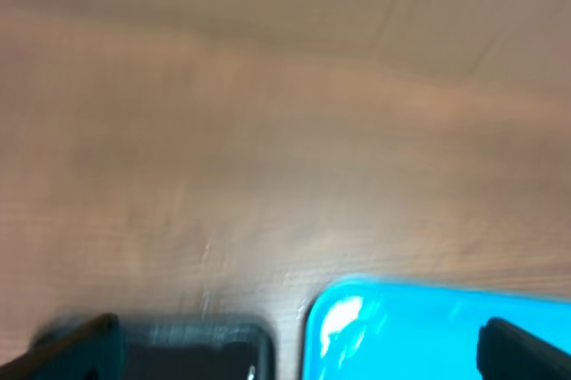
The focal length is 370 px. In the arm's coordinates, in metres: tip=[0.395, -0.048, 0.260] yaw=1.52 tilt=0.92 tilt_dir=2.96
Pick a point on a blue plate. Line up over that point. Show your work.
Blue plate: pixel (389, 346)
Where the gripper would land: (249, 367)
Offset right in the picture ≈ 0.134 m
Offset up in the picture ≈ 0.021 m
Picture right, in the arm's axes = (cos(yaw), sin(yaw)) = (cos(1.52), sin(1.52)) = (0.051, 0.999)
Picture up, in the arm's axes = (-sin(yaw), cos(yaw)) = (-0.999, 0.051)
Move = offset right × picture right + offset up × picture up = 0.134 × (0.051, 0.999) + 0.021 × (-0.999, 0.051) = (-0.014, 0.135) m
Target = tip + move = (0.395, -0.048) + (-0.014, 0.135) = (0.381, 0.087) m
Distance to move = √((-0.014)² + 0.135²) = 0.136 m
Lined up to begin with (within 0.02 m)? 0.136 ≥ 0.02, so no
